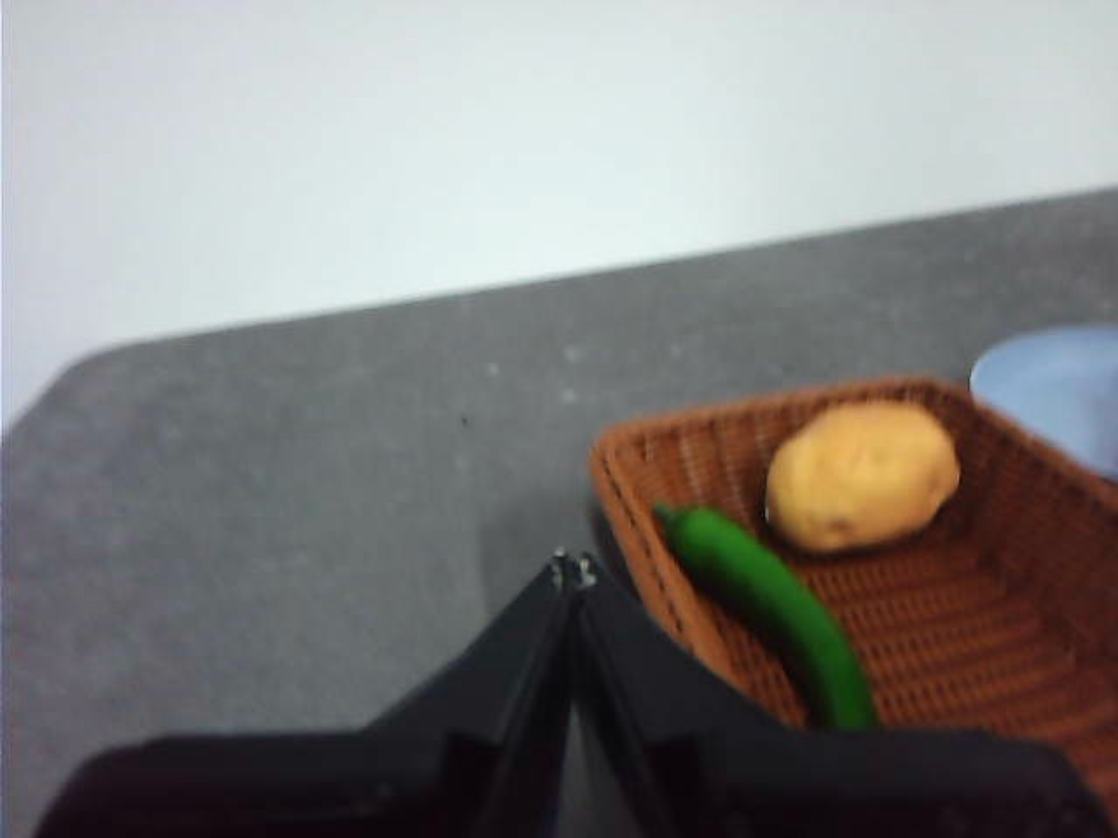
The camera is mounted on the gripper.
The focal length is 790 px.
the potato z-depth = 33.9 cm
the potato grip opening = 8.6 cm
